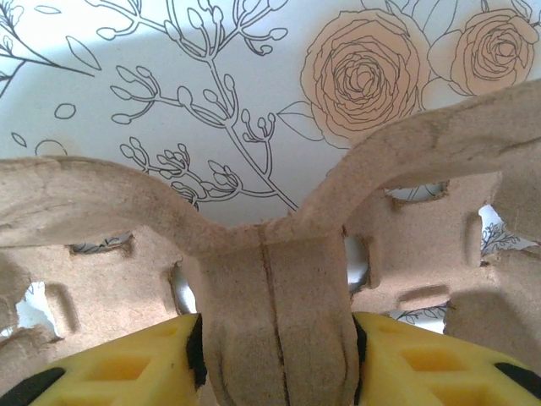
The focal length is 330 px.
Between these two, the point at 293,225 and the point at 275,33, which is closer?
the point at 293,225

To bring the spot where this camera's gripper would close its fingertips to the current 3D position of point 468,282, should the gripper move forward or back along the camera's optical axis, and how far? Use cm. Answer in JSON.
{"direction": "forward", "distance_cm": 2.4}

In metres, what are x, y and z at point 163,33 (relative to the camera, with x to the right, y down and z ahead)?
(-0.031, -0.048, 0.092)

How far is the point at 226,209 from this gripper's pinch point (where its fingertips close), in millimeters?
40

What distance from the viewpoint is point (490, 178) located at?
0.102 m

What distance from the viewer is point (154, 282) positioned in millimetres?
102

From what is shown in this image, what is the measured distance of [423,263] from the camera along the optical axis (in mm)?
111

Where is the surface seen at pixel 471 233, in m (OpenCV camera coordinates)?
(0.067, 0.011, 0.111)

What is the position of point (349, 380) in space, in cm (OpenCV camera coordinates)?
(1.7, 4.0, 7.4)

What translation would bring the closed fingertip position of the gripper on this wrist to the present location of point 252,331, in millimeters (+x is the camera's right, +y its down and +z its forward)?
(-5, -10, -27)

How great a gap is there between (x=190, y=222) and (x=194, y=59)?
0.177 ft

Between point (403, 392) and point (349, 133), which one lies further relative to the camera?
point (349, 133)

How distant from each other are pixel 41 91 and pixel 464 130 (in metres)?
0.110

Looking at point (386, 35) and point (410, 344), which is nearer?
point (410, 344)

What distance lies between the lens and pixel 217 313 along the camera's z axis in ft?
0.224

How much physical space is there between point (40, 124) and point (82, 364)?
70mm

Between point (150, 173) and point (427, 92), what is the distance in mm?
90

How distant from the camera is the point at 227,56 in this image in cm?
9.5

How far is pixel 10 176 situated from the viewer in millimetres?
66

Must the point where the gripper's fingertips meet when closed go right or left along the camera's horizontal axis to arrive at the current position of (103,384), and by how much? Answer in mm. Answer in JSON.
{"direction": "left", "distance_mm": 31}

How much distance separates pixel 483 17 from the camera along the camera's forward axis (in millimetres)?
98

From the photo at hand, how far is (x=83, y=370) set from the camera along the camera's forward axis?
0.062 m

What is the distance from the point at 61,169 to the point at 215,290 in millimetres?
39

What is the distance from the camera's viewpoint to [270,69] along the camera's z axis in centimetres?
9.7

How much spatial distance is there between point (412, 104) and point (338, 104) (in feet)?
0.078
